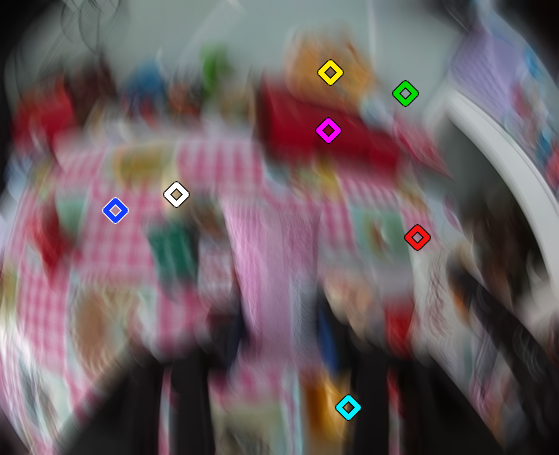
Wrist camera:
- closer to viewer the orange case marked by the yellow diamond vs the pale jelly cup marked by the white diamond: the pale jelly cup
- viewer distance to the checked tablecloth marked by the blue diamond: 22 cm
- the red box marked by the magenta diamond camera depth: 38 cm
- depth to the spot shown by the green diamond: 50 cm
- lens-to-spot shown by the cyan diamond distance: 13 cm
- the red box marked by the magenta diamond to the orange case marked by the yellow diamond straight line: 18 cm
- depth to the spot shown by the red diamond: 33 cm
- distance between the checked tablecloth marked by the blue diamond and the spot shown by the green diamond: 83 cm
